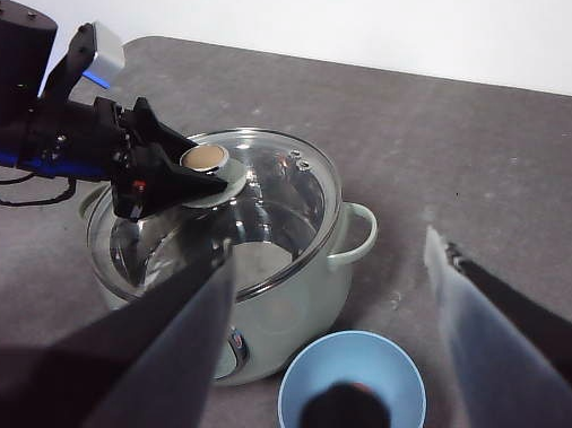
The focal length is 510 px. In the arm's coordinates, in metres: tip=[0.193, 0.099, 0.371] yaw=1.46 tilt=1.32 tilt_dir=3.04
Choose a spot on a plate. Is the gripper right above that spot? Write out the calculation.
Plate: at (400, 370)
Going straight down, the gripper lands: below the picture
Gap right in the picture ≈ 0.046 m
Gap up in the picture ≈ 0.158 m
Picture right, in the arm's axes = (cos(yaw), sin(yaw)) = (cos(1.46), sin(1.46)) = (0.111, 0.994)
Picture up, in the arm's axes = (-sin(yaw), cos(yaw)) = (-0.994, 0.111)
Move = gap right × picture right + gap up × picture up = 0.046 × (0.111, 0.994) + 0.158 × (-0.994, 0.111) = (-0.152, 0.063) m
Goal = tip + move = (0.193, 0.099) + (-0.152, 0.063) = (0.041, 0.162) m
Length of the move = √((-0.152)² + 0.063²) = 0.165 m
Lined up (within 0.02 m)? 0.165 ≥ 0.02, so no
